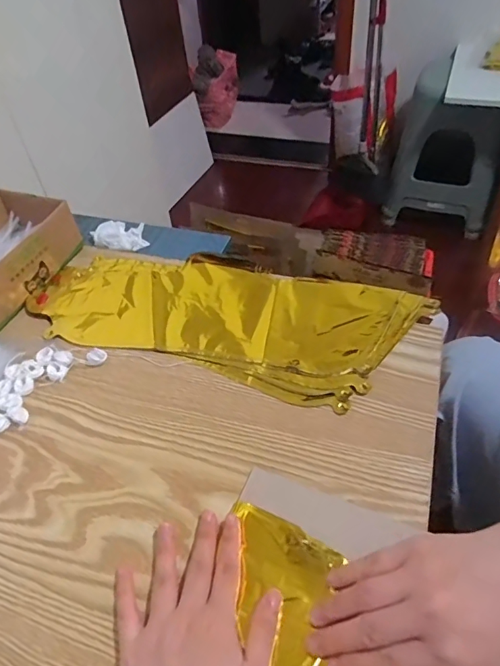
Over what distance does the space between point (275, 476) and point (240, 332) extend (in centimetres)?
16.5

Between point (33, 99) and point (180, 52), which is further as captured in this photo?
point (180, 52)

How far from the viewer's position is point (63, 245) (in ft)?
1.93

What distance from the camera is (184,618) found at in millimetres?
307

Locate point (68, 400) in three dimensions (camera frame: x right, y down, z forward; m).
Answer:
(-0.182, 0.067, 0.461)

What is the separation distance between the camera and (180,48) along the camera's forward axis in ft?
7.67

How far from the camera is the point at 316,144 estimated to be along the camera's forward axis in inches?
101.28

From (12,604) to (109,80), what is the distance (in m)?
1.49

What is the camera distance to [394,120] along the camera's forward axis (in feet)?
5.68

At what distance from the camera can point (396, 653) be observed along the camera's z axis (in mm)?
282

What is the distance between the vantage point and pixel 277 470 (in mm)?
397

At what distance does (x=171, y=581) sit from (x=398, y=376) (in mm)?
268

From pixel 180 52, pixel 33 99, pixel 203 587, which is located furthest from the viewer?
pixel 180 52

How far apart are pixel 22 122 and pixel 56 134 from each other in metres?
0.11

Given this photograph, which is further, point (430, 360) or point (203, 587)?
point (430, 360)

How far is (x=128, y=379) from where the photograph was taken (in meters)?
0.47

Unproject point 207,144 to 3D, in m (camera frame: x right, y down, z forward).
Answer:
(-0.222, -0.986, 2.394)

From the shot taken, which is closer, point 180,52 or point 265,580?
point 265,580

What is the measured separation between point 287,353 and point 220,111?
2513 mm

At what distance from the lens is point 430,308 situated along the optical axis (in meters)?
0.51

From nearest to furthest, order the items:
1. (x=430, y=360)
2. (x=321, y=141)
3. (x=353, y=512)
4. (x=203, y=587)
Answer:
1. (x=203, y=587)
2. (x=353, y=512)
3. (x=430, y=360)
4. (x=321, y=141)

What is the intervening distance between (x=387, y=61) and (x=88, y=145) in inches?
56.62

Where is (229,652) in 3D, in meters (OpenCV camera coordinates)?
(-0.013, 0.195, 0.290)
